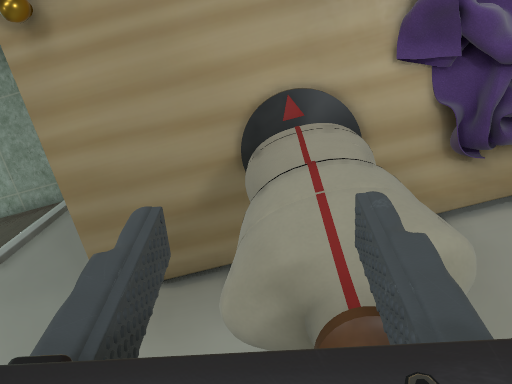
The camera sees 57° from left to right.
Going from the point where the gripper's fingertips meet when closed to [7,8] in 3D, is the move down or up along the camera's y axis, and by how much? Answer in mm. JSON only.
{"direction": "up", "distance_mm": 204}

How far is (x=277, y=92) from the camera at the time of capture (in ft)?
1.81

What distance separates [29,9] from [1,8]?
27 millimetres

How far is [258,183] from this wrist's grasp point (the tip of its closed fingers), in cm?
23.5

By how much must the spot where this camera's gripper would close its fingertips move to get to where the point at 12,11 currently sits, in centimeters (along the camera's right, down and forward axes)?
(-25.8, -20.1, 33.5)

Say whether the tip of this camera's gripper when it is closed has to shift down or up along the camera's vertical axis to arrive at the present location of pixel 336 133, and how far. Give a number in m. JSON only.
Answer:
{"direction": "up", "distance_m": 0.063}

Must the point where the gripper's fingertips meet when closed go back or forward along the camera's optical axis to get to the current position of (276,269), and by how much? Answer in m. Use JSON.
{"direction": "forward", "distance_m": 0.065}

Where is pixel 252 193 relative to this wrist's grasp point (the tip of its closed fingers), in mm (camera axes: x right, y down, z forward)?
(-4, -10, 247)

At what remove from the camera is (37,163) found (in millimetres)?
1395

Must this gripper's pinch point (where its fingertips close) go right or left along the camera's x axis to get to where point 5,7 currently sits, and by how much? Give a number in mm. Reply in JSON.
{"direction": "left", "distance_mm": 264}

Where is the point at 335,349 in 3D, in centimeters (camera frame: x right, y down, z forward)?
(1.3, 2.5, 7.5)

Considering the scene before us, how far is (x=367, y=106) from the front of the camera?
554mm

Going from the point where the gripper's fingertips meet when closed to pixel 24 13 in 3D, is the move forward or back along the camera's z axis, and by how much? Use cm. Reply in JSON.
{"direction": "forward", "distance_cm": 34.3}

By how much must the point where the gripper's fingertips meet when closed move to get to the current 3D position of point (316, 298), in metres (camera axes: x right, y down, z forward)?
(0.025, 0.035, 0.044)

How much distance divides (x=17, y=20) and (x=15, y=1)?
0.02 meters

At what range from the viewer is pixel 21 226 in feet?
4.08

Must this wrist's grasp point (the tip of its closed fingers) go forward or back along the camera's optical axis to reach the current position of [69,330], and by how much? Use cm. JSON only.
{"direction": "back", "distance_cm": 6.0}

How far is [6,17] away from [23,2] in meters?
0.02

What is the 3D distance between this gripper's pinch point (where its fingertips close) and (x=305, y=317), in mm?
69

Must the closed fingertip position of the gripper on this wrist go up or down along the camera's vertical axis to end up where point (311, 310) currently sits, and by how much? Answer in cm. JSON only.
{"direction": "down", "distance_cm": 4.0}
